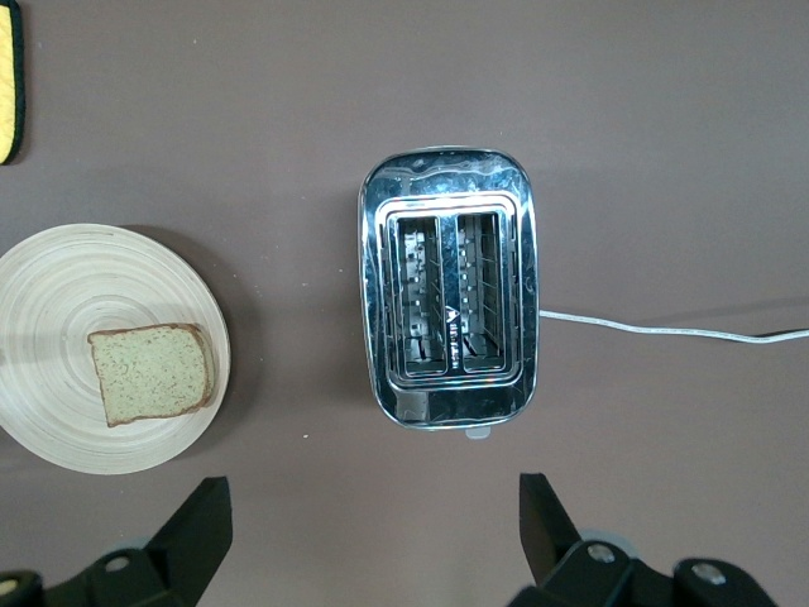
Prompt: Dragging the plate near (80, 278) to the left in the image: away from the centre or toward the centre?
Response: Away from the centre.

Prompt: After the wrist spins the camera 360 degrees about its viewing axis, where does the plate near (80, 278) appear, left or right?
Response: Left.

